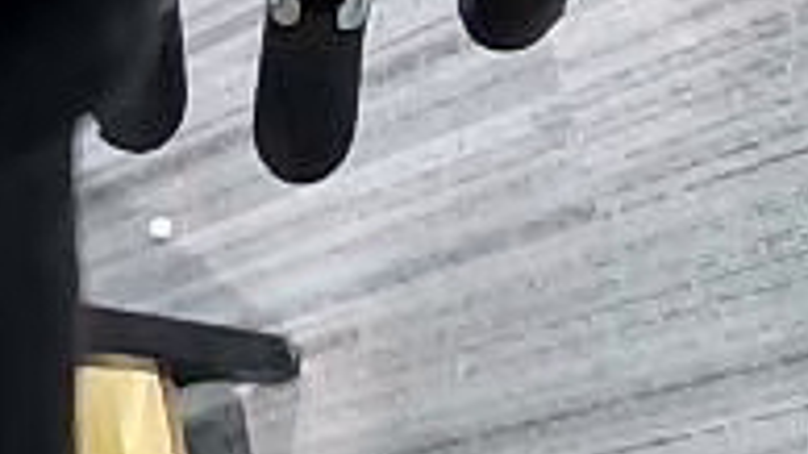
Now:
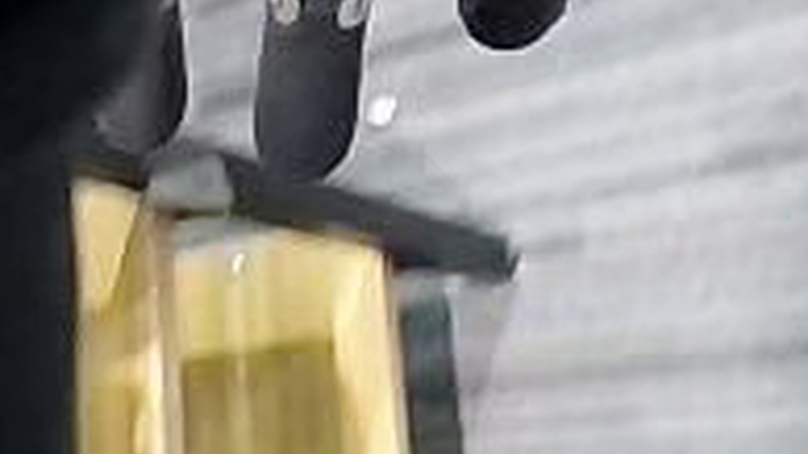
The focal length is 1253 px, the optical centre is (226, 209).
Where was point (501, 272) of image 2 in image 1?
[287, 372]
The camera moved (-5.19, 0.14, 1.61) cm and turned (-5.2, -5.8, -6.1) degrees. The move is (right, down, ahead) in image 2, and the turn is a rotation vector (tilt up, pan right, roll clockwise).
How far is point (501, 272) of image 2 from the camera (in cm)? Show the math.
Same point in image 1: (287, 372)
Lens distortion: small
Without the rotation = (287, 372) rotated by (5.2, 5.8, 6.1) degrees = (402, 271)
Disparity in x = 402 - 501 = -99 px
Pixels from centre = 402 - 226 = 176 px
Depth = (focal length * move right - pixels from centre * move ahead) / disparity = (1253 * (-5.19) - 176 * 1.61) / (-99) = (-6503.07 - 283.36) / (-99) = -6786.43 / (-99) = 68.5 cm
